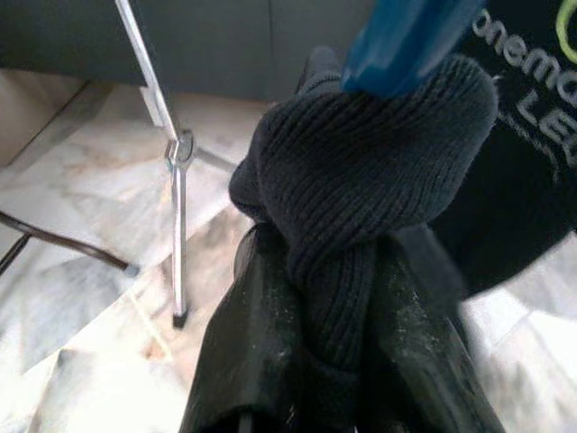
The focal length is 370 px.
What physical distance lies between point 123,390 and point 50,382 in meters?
0.151

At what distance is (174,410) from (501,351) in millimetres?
647

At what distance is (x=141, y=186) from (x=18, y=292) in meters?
0.364

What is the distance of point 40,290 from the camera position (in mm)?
817

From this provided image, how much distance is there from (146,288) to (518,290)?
2.696 feet

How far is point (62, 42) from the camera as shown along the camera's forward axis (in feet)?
2.702

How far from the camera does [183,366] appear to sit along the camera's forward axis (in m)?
0.719

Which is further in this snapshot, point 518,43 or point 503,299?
point 503,299

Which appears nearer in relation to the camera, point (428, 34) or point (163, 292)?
point (428, 34)

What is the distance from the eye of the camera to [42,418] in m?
0.673

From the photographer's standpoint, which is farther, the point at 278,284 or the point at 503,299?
the point at 503,299

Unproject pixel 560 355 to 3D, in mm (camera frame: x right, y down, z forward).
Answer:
(530, 278, 722)

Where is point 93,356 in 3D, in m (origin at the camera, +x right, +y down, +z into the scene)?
(-0.404, 0.285, 0.733)

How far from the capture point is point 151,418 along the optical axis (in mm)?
669

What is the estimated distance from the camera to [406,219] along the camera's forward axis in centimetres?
6.1

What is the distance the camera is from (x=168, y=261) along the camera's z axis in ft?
2.779

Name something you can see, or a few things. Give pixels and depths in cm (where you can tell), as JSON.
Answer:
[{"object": "blue hanger", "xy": [402, 36]}, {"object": "dark knit garment", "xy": [361, 161], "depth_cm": 5.9}]

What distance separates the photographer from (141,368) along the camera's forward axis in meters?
0.719
